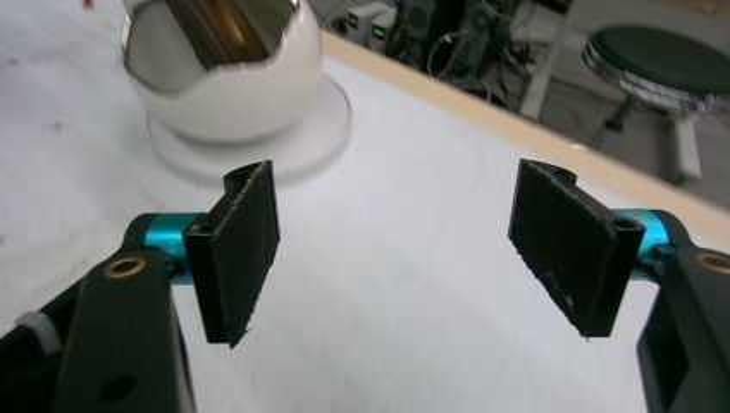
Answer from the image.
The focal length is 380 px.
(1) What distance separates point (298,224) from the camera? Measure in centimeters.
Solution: 25.8 centimeters.
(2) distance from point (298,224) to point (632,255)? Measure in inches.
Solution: 8.3 inches.
